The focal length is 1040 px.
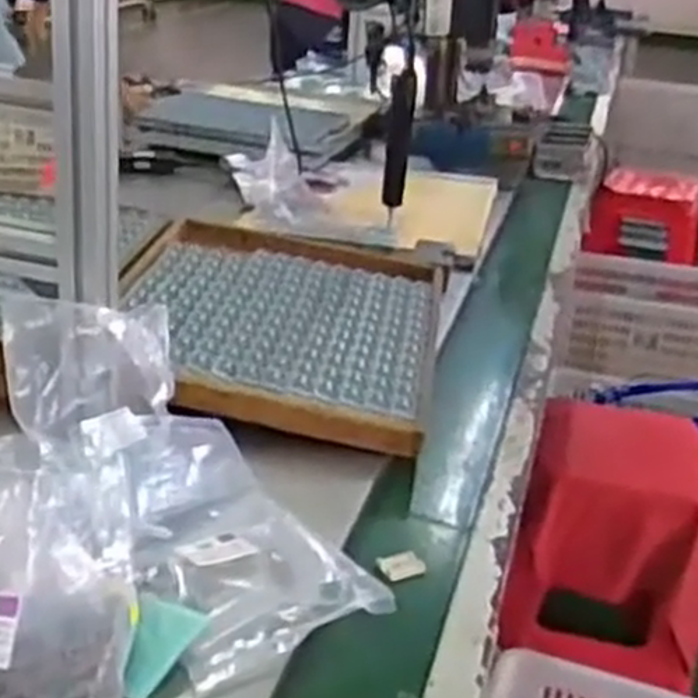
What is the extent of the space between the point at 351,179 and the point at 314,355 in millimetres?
936

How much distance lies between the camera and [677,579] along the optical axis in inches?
67.96

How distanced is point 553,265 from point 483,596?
3.333ft

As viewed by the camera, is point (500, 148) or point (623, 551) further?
point (500, 148)

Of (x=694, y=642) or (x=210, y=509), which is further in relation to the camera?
(x=694, y=642)

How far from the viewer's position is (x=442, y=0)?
2356 millimetres

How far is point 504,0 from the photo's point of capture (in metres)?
2.46

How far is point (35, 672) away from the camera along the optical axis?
0.66 meters

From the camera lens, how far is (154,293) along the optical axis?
1.30 meters

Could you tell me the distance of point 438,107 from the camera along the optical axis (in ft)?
8.03

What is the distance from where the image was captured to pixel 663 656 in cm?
176.5

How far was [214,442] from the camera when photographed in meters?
1.01

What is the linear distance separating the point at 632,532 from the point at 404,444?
769mm

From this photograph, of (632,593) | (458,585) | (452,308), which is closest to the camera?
(458,585)

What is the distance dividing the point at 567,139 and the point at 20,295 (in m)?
1.78

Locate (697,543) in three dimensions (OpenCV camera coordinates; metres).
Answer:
(0.561, 0.313, 1.712)

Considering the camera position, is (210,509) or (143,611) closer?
(143,611)

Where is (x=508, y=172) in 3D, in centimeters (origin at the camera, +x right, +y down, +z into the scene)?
(35.2, -39.1, 231.1)

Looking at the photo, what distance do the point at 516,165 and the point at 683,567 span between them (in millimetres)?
978

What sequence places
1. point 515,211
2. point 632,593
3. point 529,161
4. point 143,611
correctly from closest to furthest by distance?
point 143,611, point 632,593, point 515,211, point 529,161

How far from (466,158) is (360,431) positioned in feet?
4.64

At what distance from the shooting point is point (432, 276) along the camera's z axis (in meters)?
1.53

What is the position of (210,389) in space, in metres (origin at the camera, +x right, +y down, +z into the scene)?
(-0.148, 0.043, 1.099)
